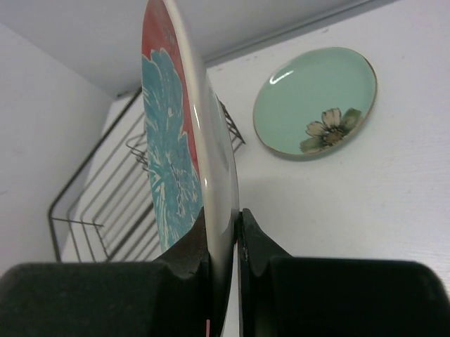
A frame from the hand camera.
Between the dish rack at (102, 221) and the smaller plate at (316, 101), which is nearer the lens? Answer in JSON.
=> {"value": "smaller plate"}
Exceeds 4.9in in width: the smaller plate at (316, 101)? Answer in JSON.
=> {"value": true}
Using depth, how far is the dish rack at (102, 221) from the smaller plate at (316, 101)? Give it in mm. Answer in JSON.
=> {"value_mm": 529}
